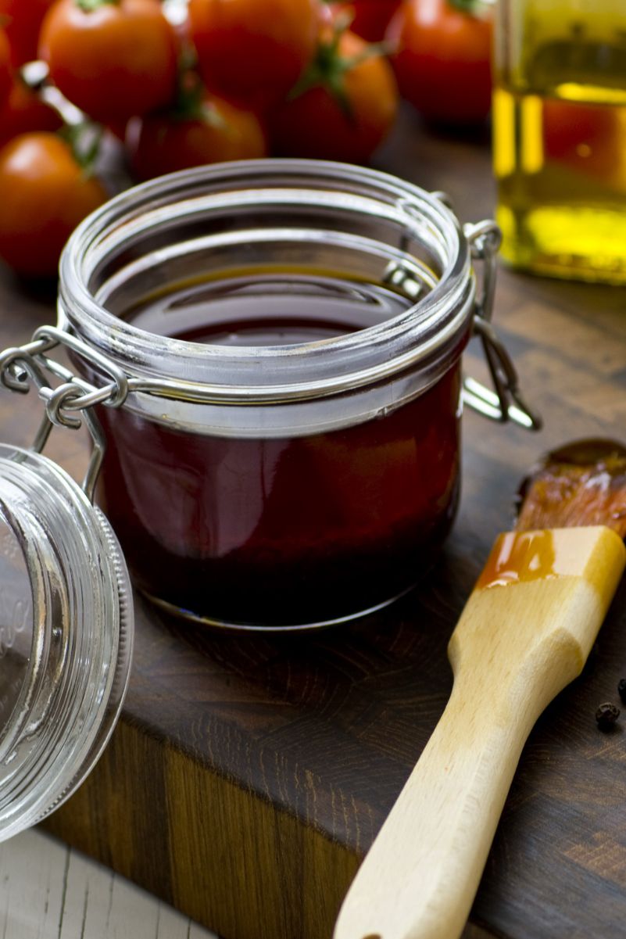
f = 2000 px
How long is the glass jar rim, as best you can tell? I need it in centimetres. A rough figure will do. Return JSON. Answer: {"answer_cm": 9}
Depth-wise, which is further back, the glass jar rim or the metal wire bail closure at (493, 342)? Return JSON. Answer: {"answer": "metal wire bail closure"}
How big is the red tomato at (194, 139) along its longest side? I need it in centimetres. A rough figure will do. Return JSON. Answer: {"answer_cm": 4}
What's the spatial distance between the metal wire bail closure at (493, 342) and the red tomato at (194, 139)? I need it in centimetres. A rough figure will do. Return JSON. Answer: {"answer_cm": 16}
